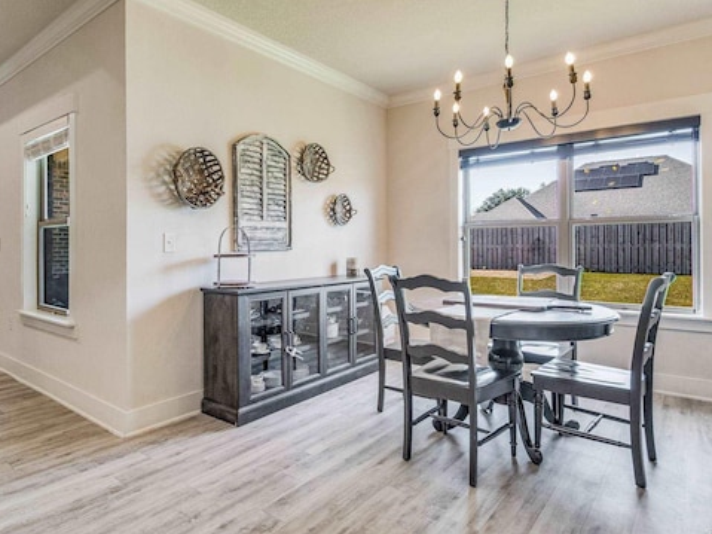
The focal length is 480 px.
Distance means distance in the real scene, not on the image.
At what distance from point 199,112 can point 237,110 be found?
1.17ft

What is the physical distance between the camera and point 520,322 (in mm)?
2435

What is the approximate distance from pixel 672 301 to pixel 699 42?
76.3 inches

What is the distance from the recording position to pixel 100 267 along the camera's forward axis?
2.94 meters

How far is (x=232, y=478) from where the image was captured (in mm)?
2324

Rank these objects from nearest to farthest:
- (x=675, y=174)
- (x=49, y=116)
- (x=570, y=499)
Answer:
(x=570, y=499) → (x=49, y=116) → (x=675, y=174)

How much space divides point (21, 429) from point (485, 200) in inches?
166

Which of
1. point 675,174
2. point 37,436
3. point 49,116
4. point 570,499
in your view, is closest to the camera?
point 570,499

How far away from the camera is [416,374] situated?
2630mm

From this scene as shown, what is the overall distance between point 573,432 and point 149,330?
2.45 m

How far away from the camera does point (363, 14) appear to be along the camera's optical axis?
3.28m

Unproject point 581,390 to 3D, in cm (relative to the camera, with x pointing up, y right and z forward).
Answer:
(-60, 109, 245)

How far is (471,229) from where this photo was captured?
190 inches

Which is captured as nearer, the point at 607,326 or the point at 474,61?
the point at 607,326

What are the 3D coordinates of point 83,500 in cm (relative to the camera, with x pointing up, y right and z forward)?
(-106, -124, 206)

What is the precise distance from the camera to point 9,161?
383 cm

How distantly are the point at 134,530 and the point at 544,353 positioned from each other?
2.60 metres

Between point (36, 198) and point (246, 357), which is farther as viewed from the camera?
point (36, 198)

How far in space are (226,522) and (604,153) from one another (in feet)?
13.0

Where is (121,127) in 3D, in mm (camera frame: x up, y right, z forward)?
(855, -1437, 2759)

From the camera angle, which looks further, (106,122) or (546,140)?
(546,140)

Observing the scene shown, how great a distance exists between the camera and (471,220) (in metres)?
4.81

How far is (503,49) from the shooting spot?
4.02 metres
